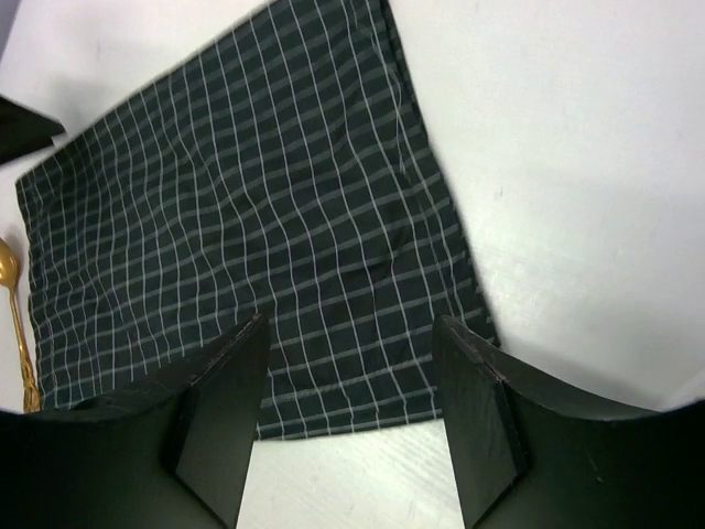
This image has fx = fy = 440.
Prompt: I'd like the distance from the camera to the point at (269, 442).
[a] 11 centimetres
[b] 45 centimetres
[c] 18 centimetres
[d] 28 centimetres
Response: d

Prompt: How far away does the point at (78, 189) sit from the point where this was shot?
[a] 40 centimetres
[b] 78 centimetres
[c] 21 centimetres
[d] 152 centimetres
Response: a

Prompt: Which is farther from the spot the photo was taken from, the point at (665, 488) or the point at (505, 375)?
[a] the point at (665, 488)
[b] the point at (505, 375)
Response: b

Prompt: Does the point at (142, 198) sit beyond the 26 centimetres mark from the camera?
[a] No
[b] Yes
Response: b

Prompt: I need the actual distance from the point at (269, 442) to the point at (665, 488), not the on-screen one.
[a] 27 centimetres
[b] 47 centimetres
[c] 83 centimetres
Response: a

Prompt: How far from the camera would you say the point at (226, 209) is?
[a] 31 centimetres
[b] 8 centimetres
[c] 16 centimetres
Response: a

